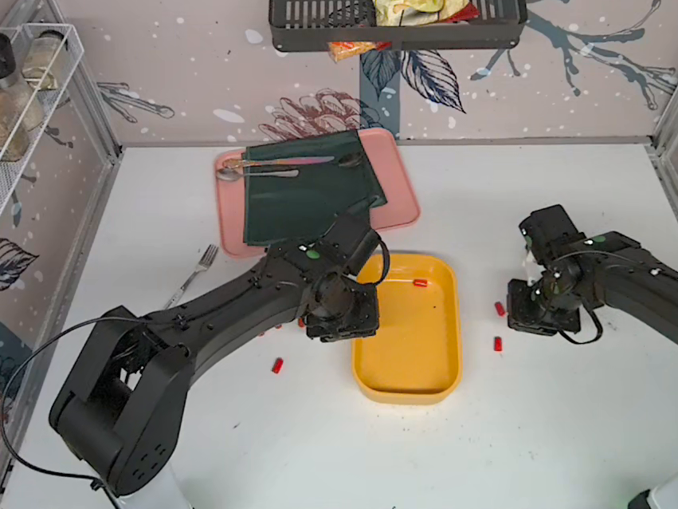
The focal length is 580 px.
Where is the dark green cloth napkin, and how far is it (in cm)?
(273, 206), 112.2 cm
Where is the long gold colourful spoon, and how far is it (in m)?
(232, 160), 1.204 m
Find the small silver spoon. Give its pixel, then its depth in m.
(226, 173), 1.163 m
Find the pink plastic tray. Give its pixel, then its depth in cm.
(400, 207), 111.1 cm
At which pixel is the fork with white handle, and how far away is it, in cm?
(206, 260), 105.2 cm
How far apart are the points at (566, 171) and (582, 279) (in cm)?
57.4
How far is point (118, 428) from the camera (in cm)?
46.4
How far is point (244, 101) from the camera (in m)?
1.209
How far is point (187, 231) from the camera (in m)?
1.092
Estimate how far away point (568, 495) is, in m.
0.804
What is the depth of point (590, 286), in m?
0.656
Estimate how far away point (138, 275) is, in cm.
103.5
